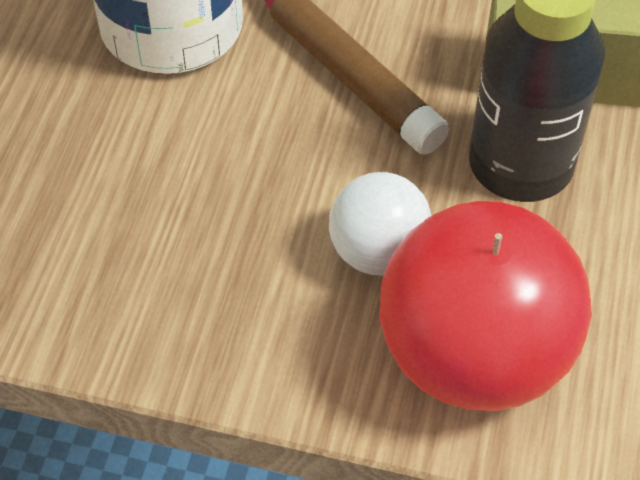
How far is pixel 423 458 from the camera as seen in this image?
0.51 m

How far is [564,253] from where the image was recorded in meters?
0.49

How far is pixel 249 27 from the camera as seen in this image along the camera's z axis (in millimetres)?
640

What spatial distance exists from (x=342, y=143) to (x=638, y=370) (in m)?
0.17

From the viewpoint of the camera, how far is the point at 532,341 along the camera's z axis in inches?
18.58

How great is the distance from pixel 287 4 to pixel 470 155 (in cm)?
11.6

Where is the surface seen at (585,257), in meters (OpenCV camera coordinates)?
(0.114, 0.007, 0.565)

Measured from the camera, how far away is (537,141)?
0.55 m

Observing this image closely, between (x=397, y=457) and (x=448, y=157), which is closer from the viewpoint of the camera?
(x=397, y=457)

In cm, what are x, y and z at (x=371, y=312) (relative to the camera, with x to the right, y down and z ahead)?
(2.1, 3.0, 55.0)

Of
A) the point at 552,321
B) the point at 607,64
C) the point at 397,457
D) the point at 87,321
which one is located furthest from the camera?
the point at 607,64

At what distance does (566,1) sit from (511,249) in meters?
0.10

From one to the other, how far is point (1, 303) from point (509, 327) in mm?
217

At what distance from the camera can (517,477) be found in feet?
1.67

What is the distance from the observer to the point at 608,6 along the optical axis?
1.907 feet

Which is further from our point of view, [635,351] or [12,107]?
[12,107]

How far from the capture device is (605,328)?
1.790 ft

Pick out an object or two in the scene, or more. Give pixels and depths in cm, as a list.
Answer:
- ball (375,219): 52.8 cm
